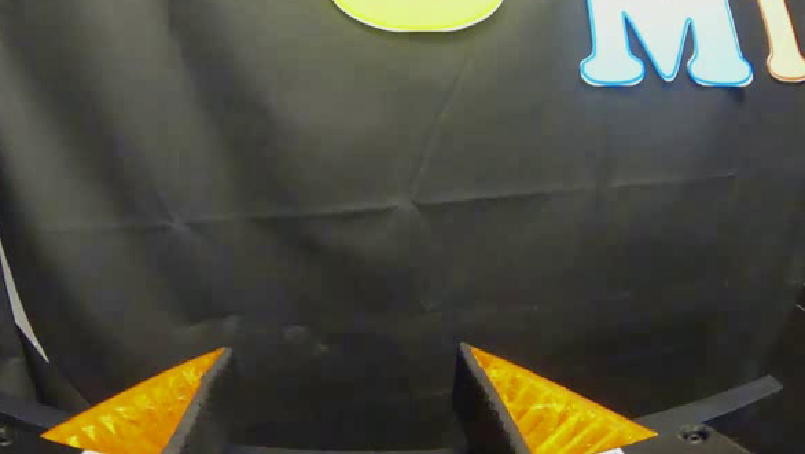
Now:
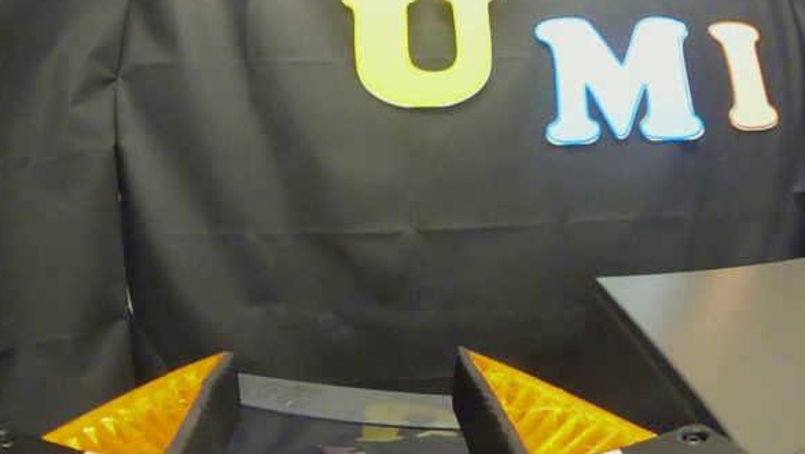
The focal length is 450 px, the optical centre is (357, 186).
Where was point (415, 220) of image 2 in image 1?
[413, 192]
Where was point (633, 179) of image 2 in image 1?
[681, 132]
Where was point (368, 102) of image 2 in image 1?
[341, 26]
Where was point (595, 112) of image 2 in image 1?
[637, 46]
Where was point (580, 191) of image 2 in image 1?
[621, 147]
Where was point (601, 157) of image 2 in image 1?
[644, 104]
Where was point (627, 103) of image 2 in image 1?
[672, 39]
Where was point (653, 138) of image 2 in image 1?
[702, 82]
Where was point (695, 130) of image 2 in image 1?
[745, 75]
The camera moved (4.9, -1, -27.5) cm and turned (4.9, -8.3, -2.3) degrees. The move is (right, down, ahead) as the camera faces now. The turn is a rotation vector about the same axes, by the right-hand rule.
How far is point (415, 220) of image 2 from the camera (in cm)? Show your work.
Same point in image 1: (413, 192)
Lens distortion: small
With the camera's turn undone = (413, 192) rotated by (-4.9, 8.3, 2.3) degrees = (480, 235)
Disparity in x = 480 − 415 = 65 px
Pixels from centre = 480 − 357 = 123 px
Depth = (focal length × move right − pixels from centre × move ahead) ÷ disparity = (450 × 4.9 − 123 × (-27.5)) ÷ 65 = (2205 − (-3382.5)) ÷ 65 = 5587.5 ÷ 65 = 86.0 cm
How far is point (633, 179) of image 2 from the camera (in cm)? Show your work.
Same point in image 1: (681, 132)
Lens distortion: too large to triangulate
Depth by eye ≈ 79.7 cm
